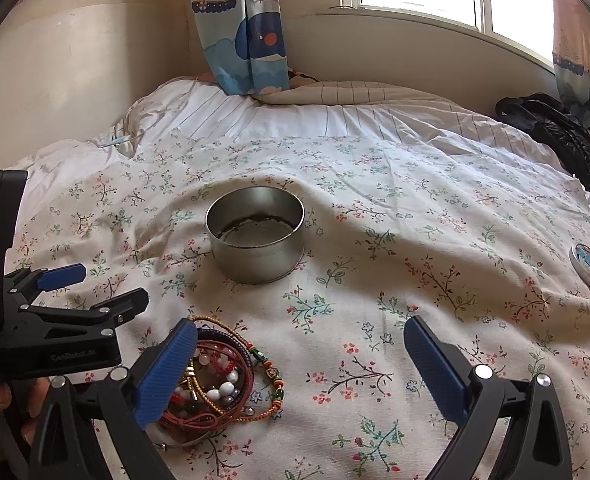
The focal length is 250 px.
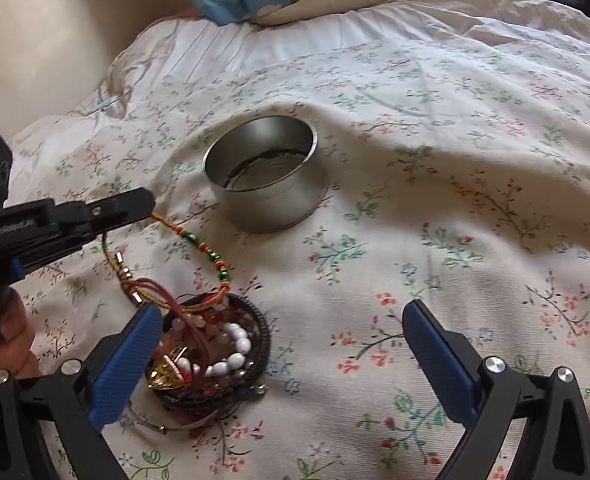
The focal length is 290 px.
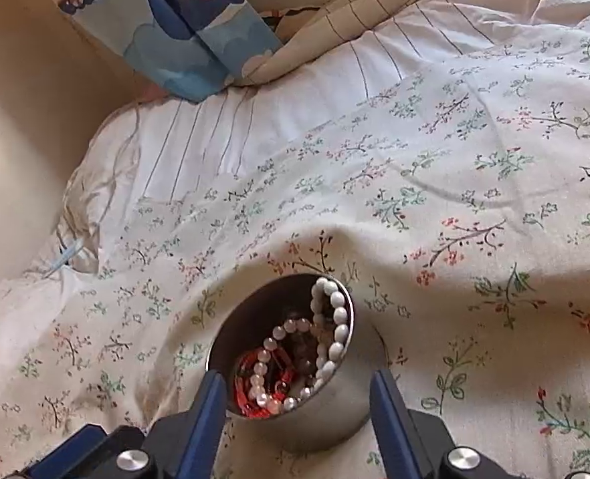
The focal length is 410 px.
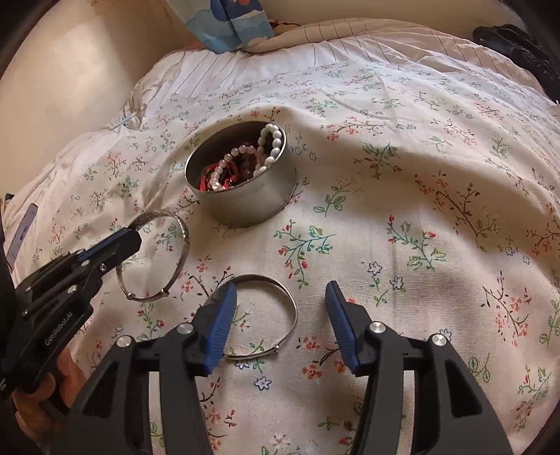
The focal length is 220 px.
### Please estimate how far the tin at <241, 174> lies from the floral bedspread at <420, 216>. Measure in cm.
16.4

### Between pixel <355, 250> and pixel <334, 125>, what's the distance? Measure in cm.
12.0

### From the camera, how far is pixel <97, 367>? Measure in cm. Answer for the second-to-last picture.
37.9

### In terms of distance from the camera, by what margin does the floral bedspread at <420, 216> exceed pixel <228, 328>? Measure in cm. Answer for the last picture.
3.5

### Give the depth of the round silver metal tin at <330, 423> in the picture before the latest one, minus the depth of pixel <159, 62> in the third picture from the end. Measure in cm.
-39.8

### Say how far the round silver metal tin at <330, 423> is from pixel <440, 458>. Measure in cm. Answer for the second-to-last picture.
13.0

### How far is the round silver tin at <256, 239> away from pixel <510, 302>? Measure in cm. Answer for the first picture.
28.7

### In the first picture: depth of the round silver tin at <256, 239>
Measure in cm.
28.5

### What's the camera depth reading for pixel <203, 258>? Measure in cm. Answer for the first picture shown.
26.6

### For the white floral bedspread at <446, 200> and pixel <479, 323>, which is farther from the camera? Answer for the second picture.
white floral bedspread at <446, 200>

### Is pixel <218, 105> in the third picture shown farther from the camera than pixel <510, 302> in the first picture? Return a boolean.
true

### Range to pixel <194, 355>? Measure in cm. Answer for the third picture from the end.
16.0

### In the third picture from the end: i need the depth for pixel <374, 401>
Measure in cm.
12.3

